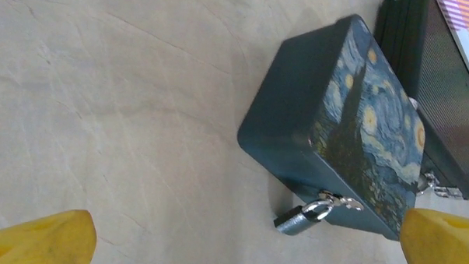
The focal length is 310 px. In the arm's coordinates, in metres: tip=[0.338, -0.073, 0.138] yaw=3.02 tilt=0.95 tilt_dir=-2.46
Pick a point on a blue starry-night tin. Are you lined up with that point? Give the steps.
Blue starry-night tin: at (342, 126)
Spot straight below the gripper: (104, 196)
Gap right in the picture ≈ 0.131 m
Gap up in the picture ≈ 0.044 m
Picture right, in the arm's axes = (cos(yaw), sin(yaw)) = (cos(3.02), sin(3.02)) = (-0.993, 0.121)
Picture up, in the arm's axes = (-sin(yaw), cos(yaw)) = (-0.121, -0.993)
Move = gap right × picture right + gap up × picture up = 0.131 × (-0.993, 0.121) + 0.044 × (-0.121, -0.993) = (-0.135, -0.028) m
Goal = tip + move = (0.338, -0.073) + (-0.135, -0.028) = (0.203, -0.101) m
Distance to move = √((-0.135)² + (-0.028)²) = 0.138 m
Lined up (within 0.02 m)? 0.138 ≥ 0.02, so no
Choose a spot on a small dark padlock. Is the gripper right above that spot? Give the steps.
Small dark padlock: at (299, 217)
Spot straight below the gripper: (104, 196)
Gap right in the picture ≈ 0.147 m
Gap up in the picture ≈ -0.026 m
Picture right, in the arm's axes = (cos(yaw), sin(yaw)) = (cos(3.02), sin(3.02)) = (-0.993, 0.121)
Picture up, in the arm's axes = (-sin(yaw), cos(yaw)) = (-0.121, -0.993)
Move = gap right × picture right + gap up × picture up = 0.147 × (-0.993, 0.121) + (-0.026) × (-0.121, -0.993) = (-0.143, 0.044) m
Goal = tip + move = (0.338, -0.073) + (-0.143, 0.044) = (0.195, -0.029) m
Distance to move = √((-0.143)² + 0.044²) = 0.150 m
Lined up (within 0.02 m)? 0.150 ≥ 0.02, so no
